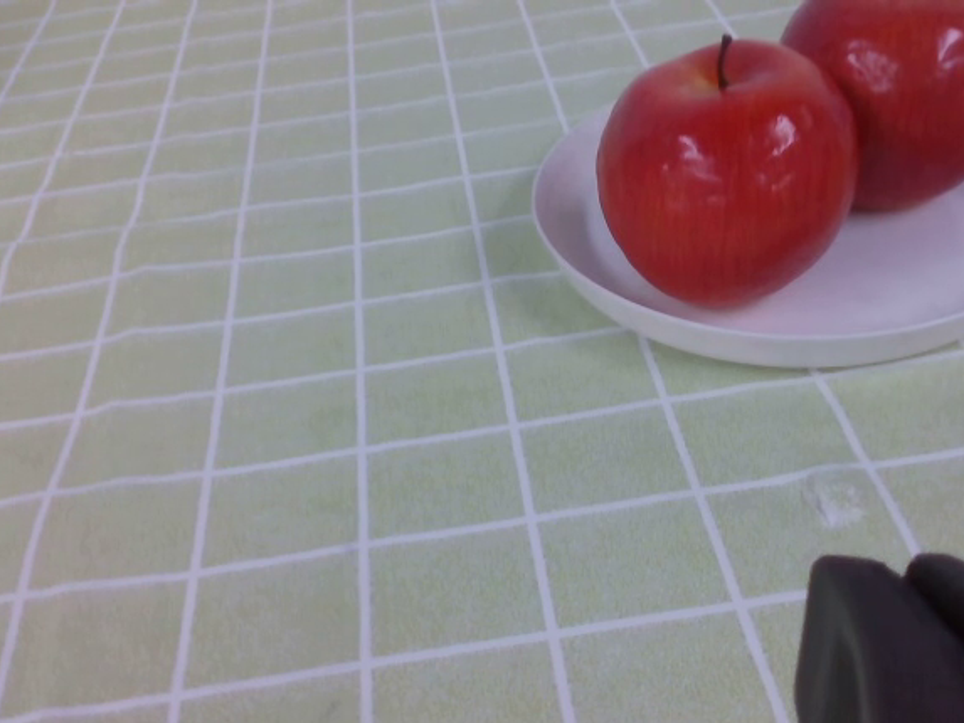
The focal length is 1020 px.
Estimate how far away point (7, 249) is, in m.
0.436
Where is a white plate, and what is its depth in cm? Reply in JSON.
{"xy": [904, 284], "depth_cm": 35.0}
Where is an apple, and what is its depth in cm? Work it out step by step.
Position in the image: (729, 147)
Edges: (609, 230), (850, 110)
Apparent size = √((850 - 609)² + (230 - 110)²) = 269 px
Actual size ≈ 8.1 cm
Depth = focal length · actual size / apparent size = 1020 · 8.1 / 269 = 30.7 cm
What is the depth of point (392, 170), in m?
0.455
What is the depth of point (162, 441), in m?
0.335
